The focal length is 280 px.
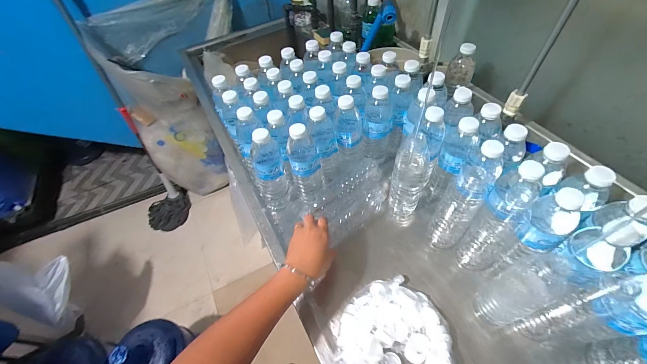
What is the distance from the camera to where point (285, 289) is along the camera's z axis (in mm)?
419

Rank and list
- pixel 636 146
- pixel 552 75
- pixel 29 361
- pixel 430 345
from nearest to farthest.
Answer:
pixel 430 345, pixel 636 146, pixel 552 75, pixel 29 361

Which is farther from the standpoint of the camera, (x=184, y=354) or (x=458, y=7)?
(x=458, y=7)

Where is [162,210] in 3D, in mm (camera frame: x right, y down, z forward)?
(-994, 178, 1735)

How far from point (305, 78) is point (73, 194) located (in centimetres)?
223.4

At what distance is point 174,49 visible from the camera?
1.326 meters

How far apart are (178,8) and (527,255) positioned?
1.551 m

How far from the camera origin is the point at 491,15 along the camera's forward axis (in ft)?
2.304

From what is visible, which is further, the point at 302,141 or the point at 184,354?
the point at 302,141

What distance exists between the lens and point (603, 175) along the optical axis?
40.0 cm

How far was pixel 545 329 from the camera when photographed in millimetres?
448

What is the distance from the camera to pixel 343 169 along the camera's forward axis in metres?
0.677

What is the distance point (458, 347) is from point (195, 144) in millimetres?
1390

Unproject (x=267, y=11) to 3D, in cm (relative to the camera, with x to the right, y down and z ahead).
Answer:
(-25.5, -78.1, 128.9)

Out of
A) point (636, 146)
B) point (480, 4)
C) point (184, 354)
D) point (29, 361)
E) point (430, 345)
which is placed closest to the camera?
point (184, 354)

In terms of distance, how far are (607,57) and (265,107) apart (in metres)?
0.669

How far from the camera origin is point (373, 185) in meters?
0.664

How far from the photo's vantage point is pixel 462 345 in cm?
46.4

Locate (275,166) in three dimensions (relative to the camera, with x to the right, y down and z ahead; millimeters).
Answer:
(-96, -30, 566)

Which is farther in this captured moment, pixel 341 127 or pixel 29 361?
pixel 29 361

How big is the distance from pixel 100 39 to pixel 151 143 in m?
0.482

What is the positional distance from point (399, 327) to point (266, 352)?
979mm

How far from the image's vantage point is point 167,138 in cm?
139.6
